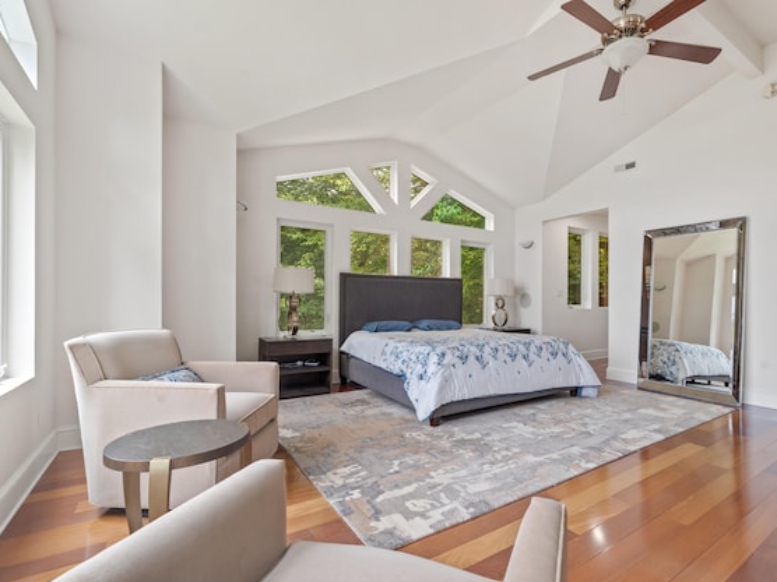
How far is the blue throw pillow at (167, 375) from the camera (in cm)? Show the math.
Edge pixels: (137, 379), (203, 379)
Physical span ≈ 37.5 cm
Apparent span = 203 - 137 = 66 px
Focal length ≈ 410 px
Distance = focal length · physical span / apparent span = 410 · 37.5 / 66 = 233.0 cm
